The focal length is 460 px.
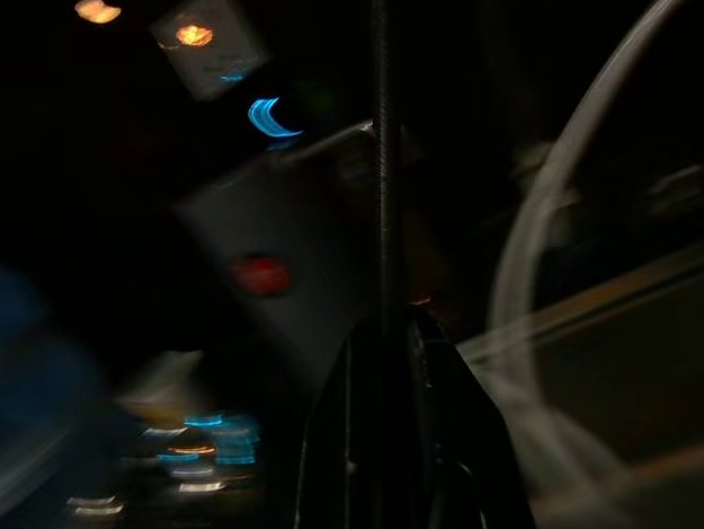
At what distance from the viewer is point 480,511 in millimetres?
61

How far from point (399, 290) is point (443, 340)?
16 millimetres

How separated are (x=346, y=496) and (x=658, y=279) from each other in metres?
0.463

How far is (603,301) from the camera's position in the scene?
430 millimetres

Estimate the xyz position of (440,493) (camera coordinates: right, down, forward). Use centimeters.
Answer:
(1.2, 3.2, 6.3)

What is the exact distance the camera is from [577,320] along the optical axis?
1.404 feet

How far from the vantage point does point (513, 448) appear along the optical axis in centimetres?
7.0

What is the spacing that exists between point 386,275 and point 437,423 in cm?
3.7

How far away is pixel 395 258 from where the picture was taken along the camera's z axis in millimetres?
100

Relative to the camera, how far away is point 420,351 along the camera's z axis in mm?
84

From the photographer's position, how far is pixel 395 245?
100mm

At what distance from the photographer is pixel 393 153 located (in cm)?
9.9

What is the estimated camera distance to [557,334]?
0.424 meters

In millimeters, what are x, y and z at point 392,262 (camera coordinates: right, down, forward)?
(9, -1, 99)

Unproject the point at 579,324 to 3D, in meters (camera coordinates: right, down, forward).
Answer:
(0.213, 0.056, 0.426)

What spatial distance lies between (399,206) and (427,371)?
0.038m

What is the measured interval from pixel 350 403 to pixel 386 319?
0.026m

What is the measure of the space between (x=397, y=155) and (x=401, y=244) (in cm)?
2.0
